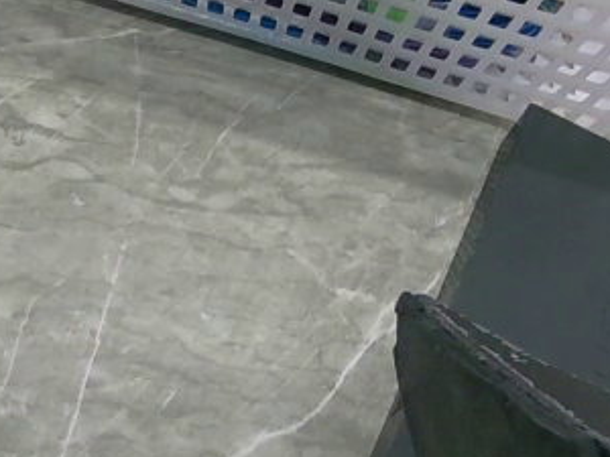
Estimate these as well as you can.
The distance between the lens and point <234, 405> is 0.238 m.
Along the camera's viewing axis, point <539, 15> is 0.264 m out.
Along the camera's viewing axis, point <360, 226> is 0.288 m out.
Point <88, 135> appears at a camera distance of 0.278 m.
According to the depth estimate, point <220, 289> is 0.258 m from the camera.
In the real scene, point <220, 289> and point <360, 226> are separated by 0.059 m, point to point.
